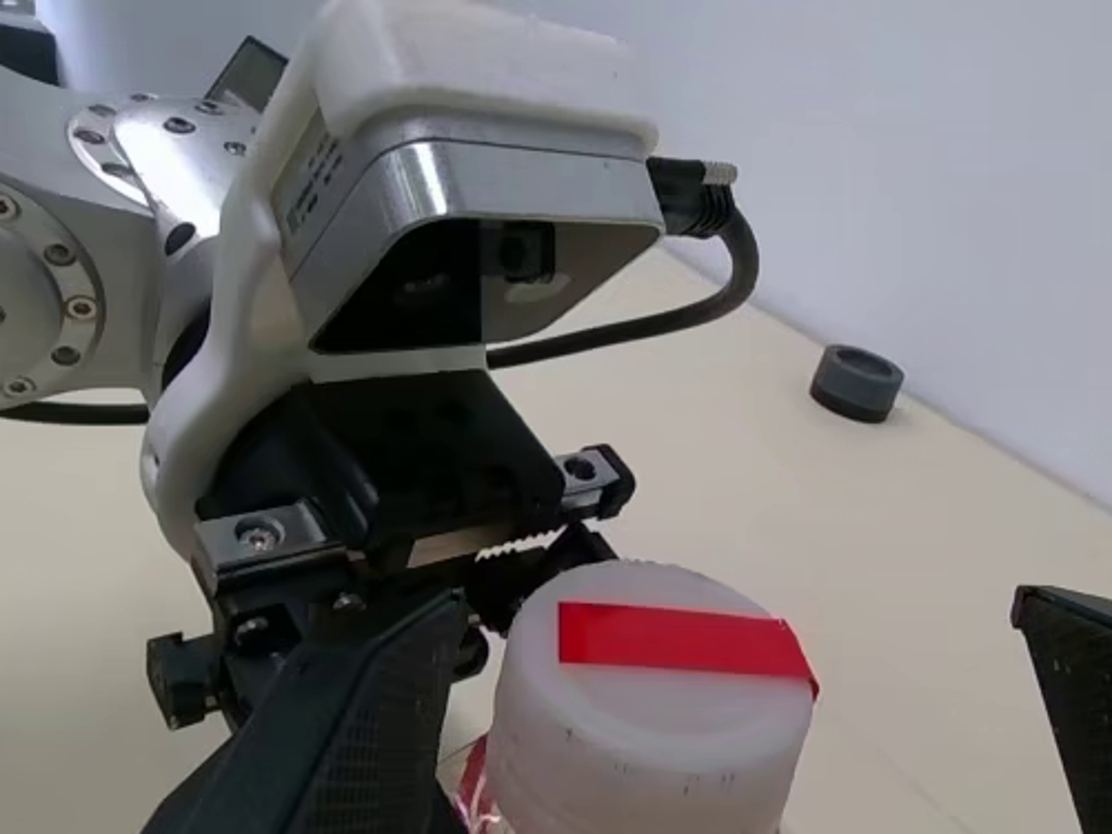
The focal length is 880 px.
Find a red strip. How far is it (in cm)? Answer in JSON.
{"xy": [647, 637], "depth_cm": 12.5}
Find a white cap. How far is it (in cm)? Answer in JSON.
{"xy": [647, 777], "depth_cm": 10.1}
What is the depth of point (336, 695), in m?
0.071
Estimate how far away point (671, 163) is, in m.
0.134
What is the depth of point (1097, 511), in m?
0.629
